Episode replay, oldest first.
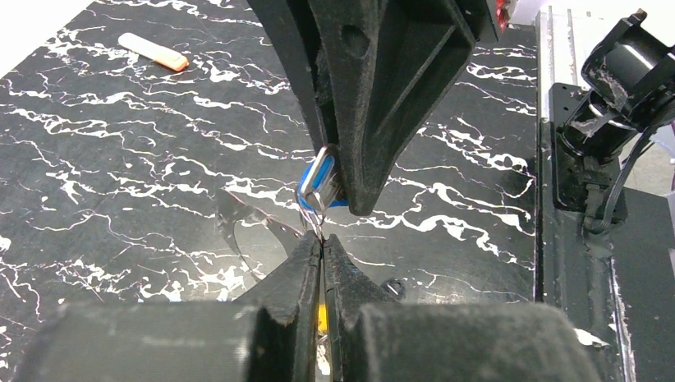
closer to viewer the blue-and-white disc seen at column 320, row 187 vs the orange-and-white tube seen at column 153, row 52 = The blue-and-white disc
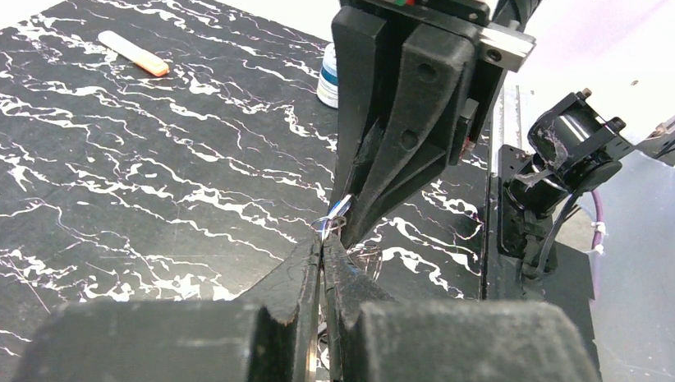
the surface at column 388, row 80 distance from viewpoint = 158 mm
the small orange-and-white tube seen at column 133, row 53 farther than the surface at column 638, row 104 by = 153 mm
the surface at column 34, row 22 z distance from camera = 499 mm
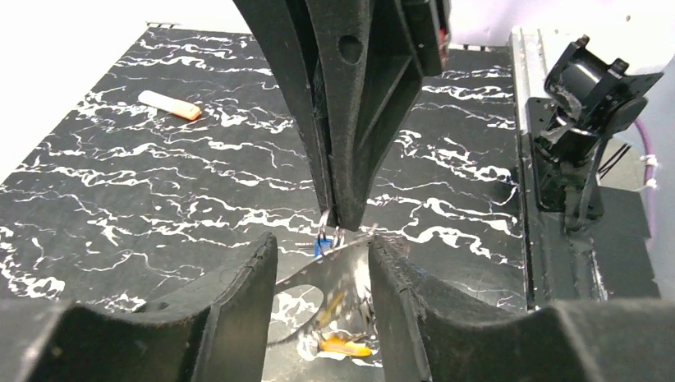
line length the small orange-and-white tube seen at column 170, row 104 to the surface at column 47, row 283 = 301 mm
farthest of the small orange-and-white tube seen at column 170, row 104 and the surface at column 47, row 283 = The small orange-and-white tube seen at column 170, row 104
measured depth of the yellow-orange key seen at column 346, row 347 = 338 mm
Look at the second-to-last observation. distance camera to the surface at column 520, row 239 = 426 mm
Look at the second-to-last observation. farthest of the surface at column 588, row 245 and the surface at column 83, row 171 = The surface at column 588, row 245
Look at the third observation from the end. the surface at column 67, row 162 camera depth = 395 mm
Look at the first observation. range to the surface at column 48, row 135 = 415 mm
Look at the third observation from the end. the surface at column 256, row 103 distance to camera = 453 mm
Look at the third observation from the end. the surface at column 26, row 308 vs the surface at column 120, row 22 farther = The surface at column 120, row 22
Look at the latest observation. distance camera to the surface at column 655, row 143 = 477 mm
